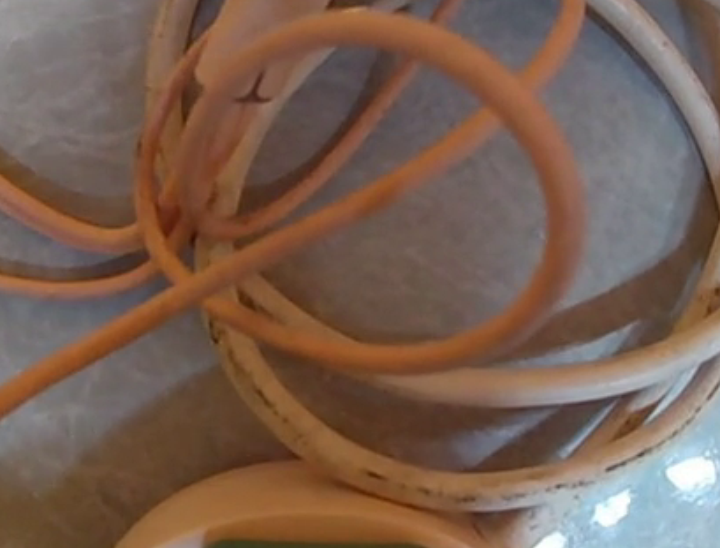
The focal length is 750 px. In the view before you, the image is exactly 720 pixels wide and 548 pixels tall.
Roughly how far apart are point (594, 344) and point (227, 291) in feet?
0.243

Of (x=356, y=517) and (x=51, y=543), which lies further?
(x=51, y=543)

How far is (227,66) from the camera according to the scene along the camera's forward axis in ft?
0.428

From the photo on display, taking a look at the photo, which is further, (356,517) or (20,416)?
(20,416)

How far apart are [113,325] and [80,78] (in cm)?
5.2

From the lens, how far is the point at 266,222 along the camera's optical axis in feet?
0.469

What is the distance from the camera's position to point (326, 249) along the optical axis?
0.478ft

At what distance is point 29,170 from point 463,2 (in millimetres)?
96

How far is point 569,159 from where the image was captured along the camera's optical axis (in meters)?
0.141

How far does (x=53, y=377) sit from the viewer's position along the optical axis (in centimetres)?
14.8

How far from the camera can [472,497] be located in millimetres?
135

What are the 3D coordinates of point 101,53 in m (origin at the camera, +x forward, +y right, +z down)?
(0.142, -0.053, -0.045)

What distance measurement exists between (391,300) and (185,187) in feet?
0.149

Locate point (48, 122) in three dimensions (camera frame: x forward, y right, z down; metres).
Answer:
(0.144, -0.065, -0.031)

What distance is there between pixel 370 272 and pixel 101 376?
0.198ft

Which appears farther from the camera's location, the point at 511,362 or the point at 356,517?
the point at 511,362

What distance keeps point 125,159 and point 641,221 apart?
0.106 m

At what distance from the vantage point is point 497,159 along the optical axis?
0.470 ft

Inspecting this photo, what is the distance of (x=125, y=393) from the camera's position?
149 millimetres

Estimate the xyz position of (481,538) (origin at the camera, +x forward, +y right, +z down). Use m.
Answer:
(0.140, 0.025, 0.052)

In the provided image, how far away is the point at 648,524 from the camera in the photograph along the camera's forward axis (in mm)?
150
